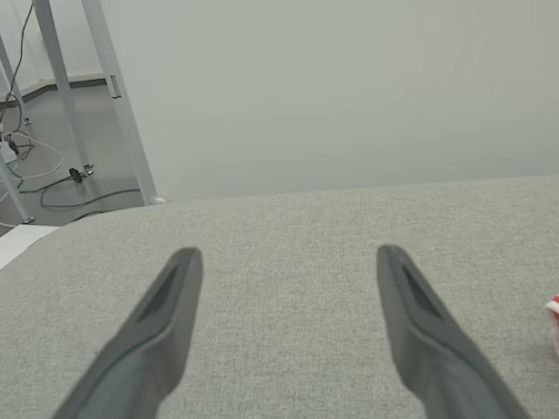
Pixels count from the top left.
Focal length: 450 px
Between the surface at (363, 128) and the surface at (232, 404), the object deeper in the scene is the surface at (363, 128).
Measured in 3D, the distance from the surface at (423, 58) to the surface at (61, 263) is 502mm.
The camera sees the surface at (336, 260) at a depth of 340mm.
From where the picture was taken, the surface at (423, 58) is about 595mm away.
